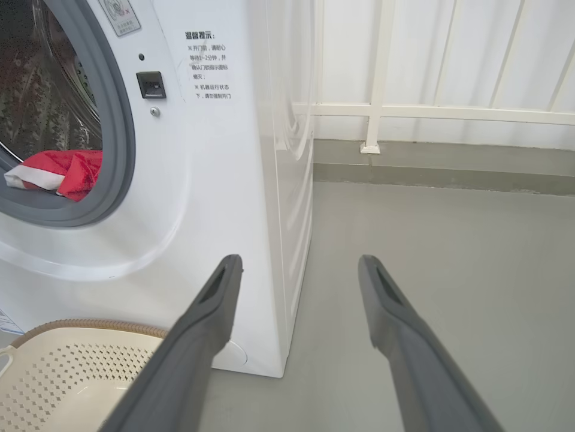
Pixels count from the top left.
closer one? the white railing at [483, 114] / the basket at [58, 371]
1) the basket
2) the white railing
1
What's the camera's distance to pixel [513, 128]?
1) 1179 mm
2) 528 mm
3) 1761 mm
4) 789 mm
1
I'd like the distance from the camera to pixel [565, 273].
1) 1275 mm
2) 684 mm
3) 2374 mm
2
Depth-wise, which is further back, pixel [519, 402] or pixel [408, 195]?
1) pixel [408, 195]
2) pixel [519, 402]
1
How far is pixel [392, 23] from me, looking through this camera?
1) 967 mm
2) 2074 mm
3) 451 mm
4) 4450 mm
1
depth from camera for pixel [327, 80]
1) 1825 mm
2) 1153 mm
2
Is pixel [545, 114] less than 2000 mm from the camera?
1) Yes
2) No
1
